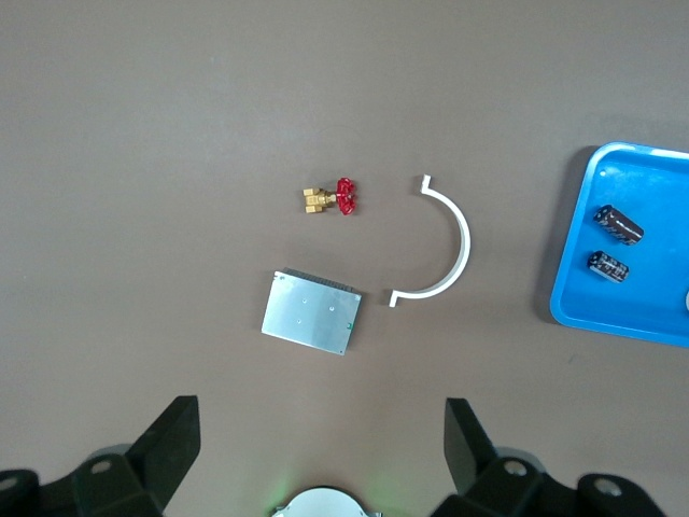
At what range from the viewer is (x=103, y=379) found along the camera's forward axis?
70.0 cm

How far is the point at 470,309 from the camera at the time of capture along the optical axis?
0.640 metres

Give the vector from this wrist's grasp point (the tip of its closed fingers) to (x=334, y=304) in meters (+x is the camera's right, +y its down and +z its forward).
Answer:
(-0.010, -0.002, 0.447)

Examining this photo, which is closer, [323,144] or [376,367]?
[323,144]

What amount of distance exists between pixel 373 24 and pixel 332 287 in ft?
1.211

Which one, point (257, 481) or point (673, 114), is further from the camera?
point (257, 481)

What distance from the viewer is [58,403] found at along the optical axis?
714mm

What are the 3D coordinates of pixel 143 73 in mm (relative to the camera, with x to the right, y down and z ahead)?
(-296, -274, 599)

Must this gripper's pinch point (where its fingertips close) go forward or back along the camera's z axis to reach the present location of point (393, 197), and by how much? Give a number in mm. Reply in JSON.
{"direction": "forward", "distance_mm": 449}

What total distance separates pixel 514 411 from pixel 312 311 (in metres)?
0.365

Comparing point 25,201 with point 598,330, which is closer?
point 598,330

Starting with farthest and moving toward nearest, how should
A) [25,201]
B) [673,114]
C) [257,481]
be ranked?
[257,481]
[25,201]
[673,114]

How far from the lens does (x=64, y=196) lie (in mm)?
641

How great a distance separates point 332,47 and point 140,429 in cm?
68.9

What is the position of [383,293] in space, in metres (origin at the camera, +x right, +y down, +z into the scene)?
(0.055, 0.047, 0.643)

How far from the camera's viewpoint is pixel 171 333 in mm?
676

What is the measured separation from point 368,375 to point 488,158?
0.377 meters

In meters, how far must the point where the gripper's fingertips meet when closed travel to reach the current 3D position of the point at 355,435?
0.576

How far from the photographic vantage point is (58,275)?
2.190ft

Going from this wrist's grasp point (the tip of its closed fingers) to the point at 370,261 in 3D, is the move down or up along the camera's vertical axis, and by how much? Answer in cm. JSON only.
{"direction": "up", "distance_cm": 6.5}

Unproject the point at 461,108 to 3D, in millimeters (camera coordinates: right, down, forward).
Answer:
(159, -217, 584)

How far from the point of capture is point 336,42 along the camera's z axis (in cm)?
57.6

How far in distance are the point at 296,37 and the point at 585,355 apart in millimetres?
640

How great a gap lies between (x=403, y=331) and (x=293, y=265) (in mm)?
199

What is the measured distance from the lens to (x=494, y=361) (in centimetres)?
65.4

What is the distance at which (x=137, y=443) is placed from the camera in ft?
0.385

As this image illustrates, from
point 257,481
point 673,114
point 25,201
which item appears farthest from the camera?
point 257,481
